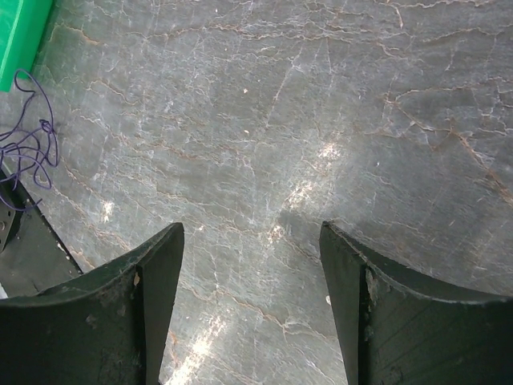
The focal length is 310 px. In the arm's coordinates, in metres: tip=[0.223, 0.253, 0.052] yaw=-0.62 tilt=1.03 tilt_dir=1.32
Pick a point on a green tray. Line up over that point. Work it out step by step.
Green tray: at (24, 18)
Going straight down, the gripper lands at: (286, 226)
Offset right in the picture ≈ -0.249 m
Offset up in the picture ≈ 0.188 m
Picture right, in the arm's axes = (cos(yaw), sin(yaw)) = (cos(-0.62), sin(-0.62)) = (0.814, -0.581)
Picture up, in the arm's axes = (-sin(yaw), cos(yaw)) = (0.581, 0.814)
Move = offset right × picture right + offset up × picture up = -0.249 × (0.814, -0.581) + 0.188 × (0.581, 0.814) = (-0.093, 0.298) m
New position = tip + move = (0.223, 0.253) + (-0.093, 0.298) = (0.130, 0.551) m
Length of the move = √((-0.093)² + 0.298²) = 0.312 m
Lined up before the move (within 0.02 m)? 0.312 ≥ 0.02, so no
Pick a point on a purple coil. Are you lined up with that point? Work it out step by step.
Purple coil: at (34, 151)
Going straight down, the gripper lands at: (286, 226)
Offset right in the picture ≈ -0.294 m
Offset up in the picture ≈ 0.071 m
Picture right, in the arm's axes = (cos(yaw), sin(yaw)) = (cos(-0.62), sin(-0.62)) = (0.814, -0.581)
Picture up, in the arm's axes = (-sin(yaw), cos(yaw)) = (0.581, 0.814)
Move = offset right × picture right + offset up × picture up = -0.294 × (0.814, -0.581) + 0.071 × (0.581, 0.814) = (-0.198, 0.229) m
New position = tip + move = (0.223, 0.253) + (-0.198, 0.229) = (0.025, 0.482) m
Length of the move = √((-0.198)² + 0.229²) = 0.303 m
Lined up (within 0.02 m)? 0.303 ≥ 0.02, so no
